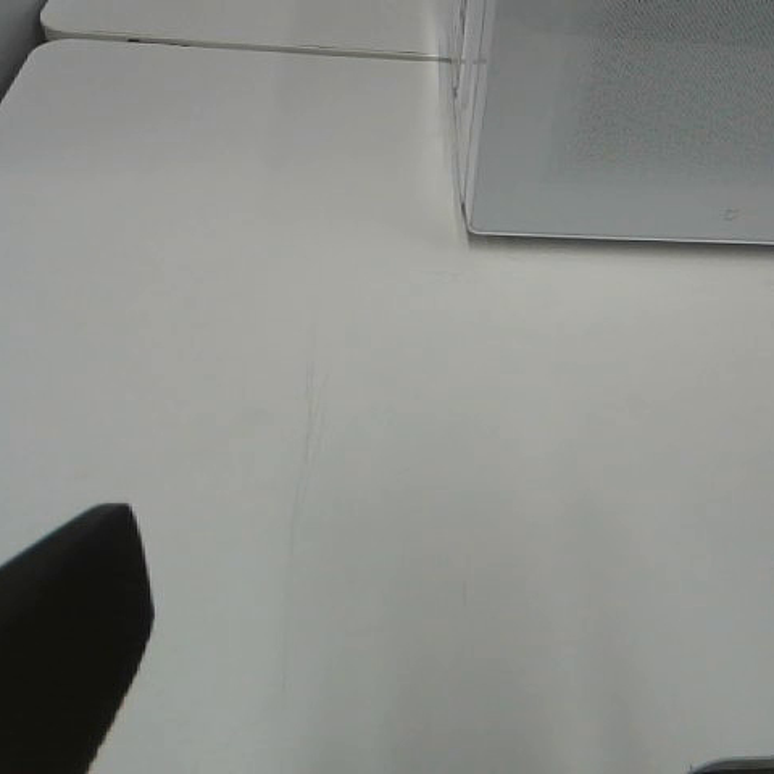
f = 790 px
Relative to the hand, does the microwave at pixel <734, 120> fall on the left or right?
Right.
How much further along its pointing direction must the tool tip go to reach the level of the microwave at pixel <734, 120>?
Roughly 36.6 cm.
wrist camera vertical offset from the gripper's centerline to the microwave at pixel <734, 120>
Up 3.4 cm.
